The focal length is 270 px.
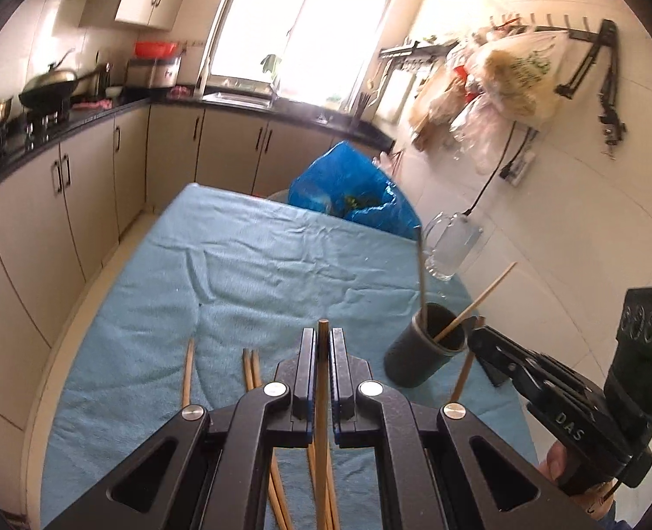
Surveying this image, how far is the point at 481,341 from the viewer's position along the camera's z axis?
15.5 cm

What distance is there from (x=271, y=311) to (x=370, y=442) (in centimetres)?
31.9

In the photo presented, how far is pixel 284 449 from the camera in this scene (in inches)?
8.93

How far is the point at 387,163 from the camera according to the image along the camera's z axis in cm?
125.2

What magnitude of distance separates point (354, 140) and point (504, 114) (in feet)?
3.227

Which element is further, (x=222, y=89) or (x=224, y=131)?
(x=222, y=89)

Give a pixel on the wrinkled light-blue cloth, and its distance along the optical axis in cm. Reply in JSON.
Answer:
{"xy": [239, 272], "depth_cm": 40.3}

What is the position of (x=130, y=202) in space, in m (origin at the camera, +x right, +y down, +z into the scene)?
(-1.158, -0.372, 1.240)

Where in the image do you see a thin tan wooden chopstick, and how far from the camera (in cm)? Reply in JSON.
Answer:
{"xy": [322, 433], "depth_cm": 10.8}

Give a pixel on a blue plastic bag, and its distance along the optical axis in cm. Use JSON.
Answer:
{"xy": [352, 189], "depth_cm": 89.5}

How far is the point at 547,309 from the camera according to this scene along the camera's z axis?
45.8cm

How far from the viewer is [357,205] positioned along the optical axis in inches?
36.92

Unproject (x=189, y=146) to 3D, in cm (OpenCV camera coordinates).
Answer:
(-78.5, -68.3, 128.5)

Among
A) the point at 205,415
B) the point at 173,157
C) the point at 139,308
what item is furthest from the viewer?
the point at 173,157

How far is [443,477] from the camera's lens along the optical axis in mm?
47

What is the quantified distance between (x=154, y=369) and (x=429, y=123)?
117.9 cm

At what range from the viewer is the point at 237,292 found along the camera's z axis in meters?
0.370

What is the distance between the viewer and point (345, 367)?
0.288 ft

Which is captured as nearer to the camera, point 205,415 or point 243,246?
point 205,415

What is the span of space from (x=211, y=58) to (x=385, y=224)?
188.0 centimetres
